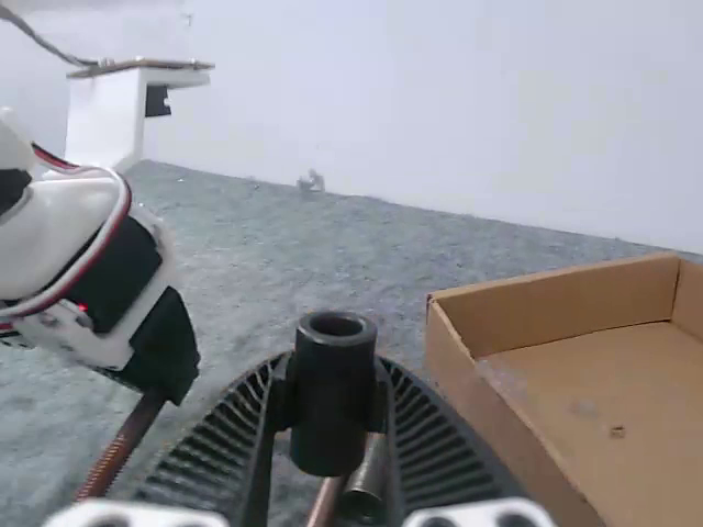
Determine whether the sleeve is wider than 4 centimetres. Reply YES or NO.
NO

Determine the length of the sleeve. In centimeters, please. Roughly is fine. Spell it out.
four centimetres

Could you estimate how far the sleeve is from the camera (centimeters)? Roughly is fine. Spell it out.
eleven centimetres

